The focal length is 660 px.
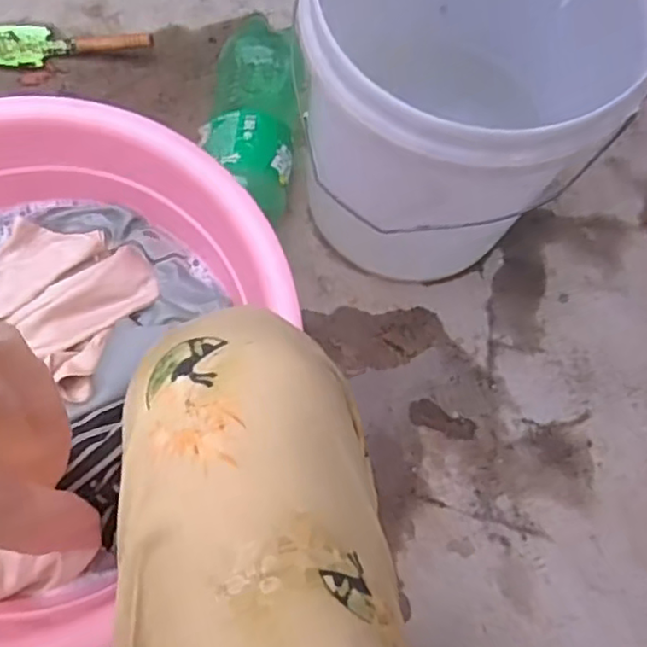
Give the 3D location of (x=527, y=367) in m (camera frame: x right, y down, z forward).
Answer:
(0.227, 0.049, 0.763)

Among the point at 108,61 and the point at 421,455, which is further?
the point at 108,61

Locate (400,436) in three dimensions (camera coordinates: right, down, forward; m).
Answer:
(0.082, 0.121, 0.722)

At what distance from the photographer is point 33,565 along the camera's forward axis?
563 mm

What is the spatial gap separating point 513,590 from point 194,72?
71.0 centimetres

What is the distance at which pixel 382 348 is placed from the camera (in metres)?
0.753

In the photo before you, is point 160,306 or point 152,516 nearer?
point 152,516

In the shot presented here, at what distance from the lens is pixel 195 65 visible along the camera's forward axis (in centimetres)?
84.1

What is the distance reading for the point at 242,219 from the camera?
576mm

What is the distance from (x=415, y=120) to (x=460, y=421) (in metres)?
0.365

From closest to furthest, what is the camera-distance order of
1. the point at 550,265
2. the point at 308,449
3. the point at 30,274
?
the point at 308,449 → the point at 30,274 → the point at 550,265

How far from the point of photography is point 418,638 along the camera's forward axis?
0.659 metres

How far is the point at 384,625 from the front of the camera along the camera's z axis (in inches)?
11.50

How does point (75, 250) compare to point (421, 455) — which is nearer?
point (75, 250)

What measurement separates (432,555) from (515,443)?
6.02 inches

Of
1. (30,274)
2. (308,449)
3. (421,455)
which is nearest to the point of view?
(308,449)

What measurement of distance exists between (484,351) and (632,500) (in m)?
0.216

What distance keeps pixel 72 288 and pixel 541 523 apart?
538 millimetres

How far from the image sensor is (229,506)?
26.7 centimetres

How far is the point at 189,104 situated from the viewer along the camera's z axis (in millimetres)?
825

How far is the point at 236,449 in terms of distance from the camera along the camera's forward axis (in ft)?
0.885

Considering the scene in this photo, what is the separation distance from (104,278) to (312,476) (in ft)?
1.435

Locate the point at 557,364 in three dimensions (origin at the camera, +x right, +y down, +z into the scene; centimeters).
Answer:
(26.1, 4.6, 76.6)
